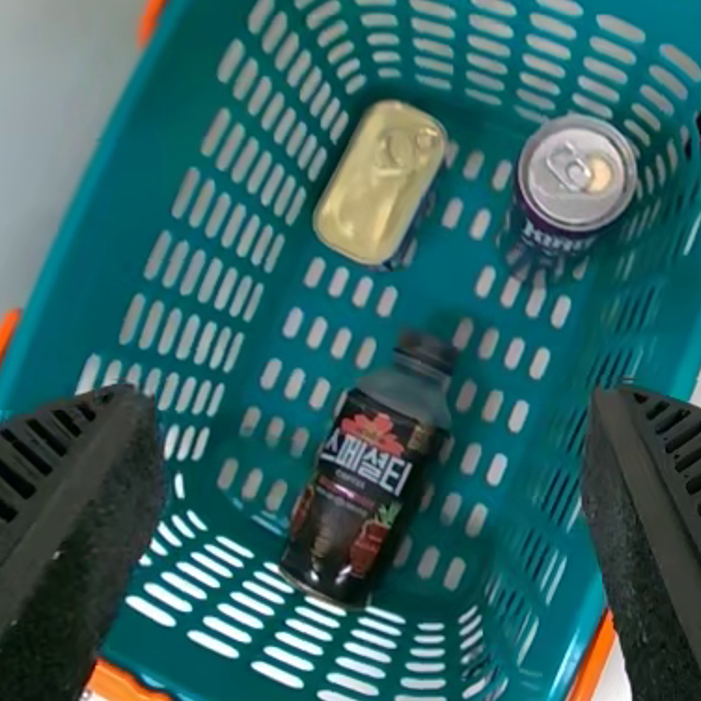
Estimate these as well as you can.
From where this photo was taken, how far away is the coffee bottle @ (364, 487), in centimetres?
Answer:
The camera is 40.9cm from the coffee bottle @ (364, 487).
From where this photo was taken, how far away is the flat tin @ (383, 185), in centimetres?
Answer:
The camera is 44.7cm from the flat tin @ (383, 185).
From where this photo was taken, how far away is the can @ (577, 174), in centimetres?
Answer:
The camera is 33.6cm from the can @ (577, 174).
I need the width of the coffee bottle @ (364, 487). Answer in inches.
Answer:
The coffee bottle @ (364, 487): about 2.3in.
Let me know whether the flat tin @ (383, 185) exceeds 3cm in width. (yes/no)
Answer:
Yes
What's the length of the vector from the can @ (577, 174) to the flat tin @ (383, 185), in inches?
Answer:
Somewhere around 5.8in.
